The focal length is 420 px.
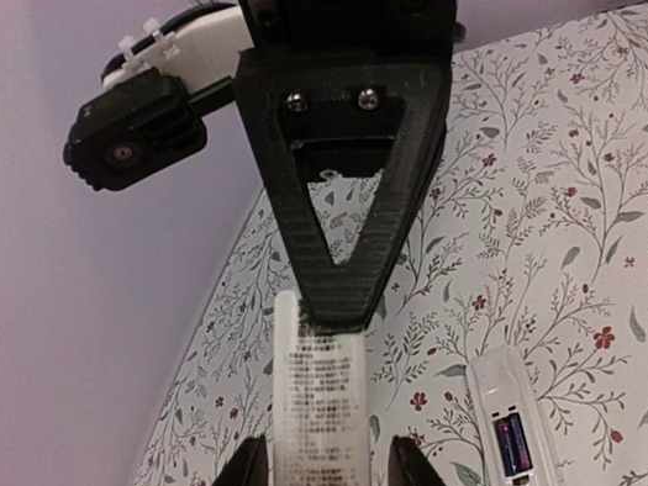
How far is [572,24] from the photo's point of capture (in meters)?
0.482

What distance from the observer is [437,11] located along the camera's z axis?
0.100m

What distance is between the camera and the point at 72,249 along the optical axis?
0.556 metres

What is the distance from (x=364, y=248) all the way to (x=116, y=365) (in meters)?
0.613

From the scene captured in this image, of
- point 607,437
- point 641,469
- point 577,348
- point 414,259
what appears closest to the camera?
point 641,469

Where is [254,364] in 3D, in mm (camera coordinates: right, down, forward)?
(-89, 156, 521)

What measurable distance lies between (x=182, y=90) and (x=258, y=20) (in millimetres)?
41

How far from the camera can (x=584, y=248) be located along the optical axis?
1.058 ft

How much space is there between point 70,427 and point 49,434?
3.6cm

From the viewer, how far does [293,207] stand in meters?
0.115

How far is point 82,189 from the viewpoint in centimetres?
57.3

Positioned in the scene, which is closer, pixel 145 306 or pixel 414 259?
pixel 414 259

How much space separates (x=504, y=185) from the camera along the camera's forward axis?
16.58 inches

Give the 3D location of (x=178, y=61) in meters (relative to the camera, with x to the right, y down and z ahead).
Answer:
(-0.055, -0.068, 0.142)

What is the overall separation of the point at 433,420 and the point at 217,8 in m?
0.336

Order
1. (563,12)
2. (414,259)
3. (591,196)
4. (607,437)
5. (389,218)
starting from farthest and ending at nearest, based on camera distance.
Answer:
1. (563,12)
2. (414,259)
3. (591,196)
4. (607,437)
5. (389,218)

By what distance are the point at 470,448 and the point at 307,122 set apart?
11.39 inches

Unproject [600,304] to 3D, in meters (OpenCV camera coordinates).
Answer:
(0.223, 0.050, 0.288)

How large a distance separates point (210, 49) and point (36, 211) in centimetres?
53.7

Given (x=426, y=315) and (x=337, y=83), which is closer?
(x=337, y=83)

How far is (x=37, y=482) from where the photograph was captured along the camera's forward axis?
459 mm

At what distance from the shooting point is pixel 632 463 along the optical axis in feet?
0.681

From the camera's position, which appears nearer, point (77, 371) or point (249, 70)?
point (249, 70)
